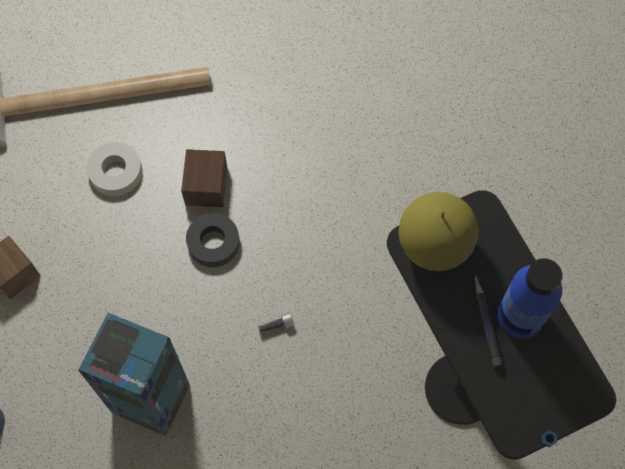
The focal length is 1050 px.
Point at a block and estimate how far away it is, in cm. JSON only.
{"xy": [204, 178], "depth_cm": 134.4}
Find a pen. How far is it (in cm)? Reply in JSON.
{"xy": [487, 326], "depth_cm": 100.9}
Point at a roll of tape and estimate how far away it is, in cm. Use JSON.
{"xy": [216, 253], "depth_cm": 133.2}
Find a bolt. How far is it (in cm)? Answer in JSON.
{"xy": [277, 323], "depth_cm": 130.3}
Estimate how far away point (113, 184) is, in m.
1.37
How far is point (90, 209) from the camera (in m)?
1.38
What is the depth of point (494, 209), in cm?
106.7
